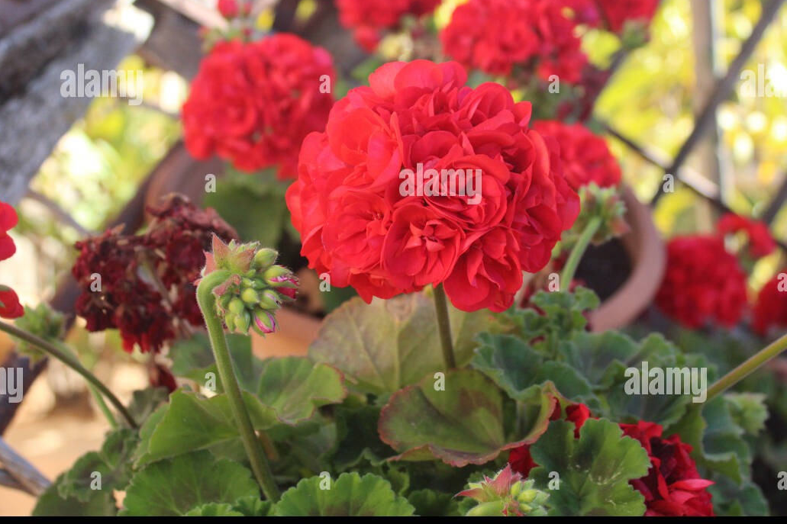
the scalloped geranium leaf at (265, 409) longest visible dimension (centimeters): 8.1
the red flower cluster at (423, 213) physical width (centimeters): 9.1
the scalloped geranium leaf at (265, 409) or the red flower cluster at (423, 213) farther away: scalloped geranium leaf
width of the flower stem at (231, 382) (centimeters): 0.4
